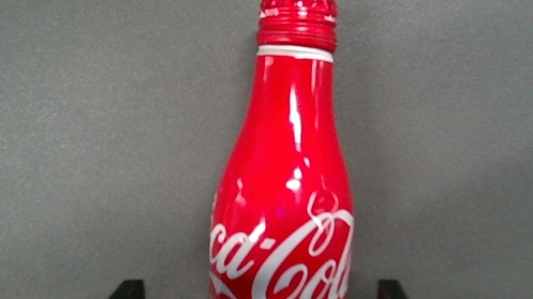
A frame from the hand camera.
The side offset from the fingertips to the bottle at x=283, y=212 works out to 10 millimeters to the right.
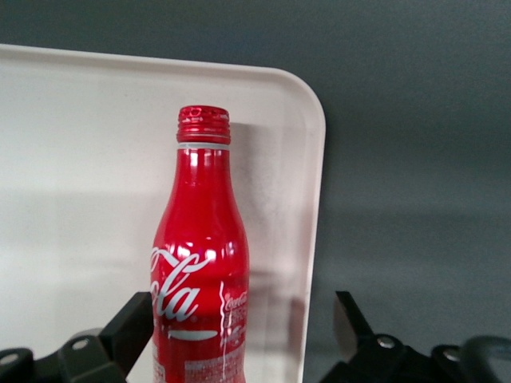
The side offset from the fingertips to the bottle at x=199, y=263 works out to 17 millimeters to the left.
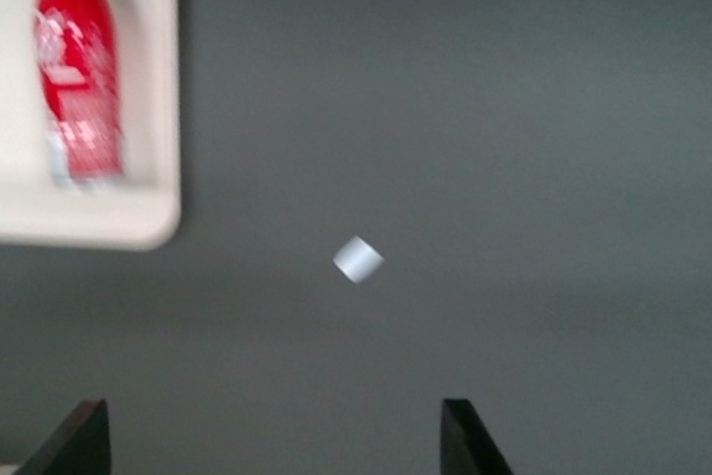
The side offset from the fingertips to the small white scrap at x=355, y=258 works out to 48 millimeters to the right.
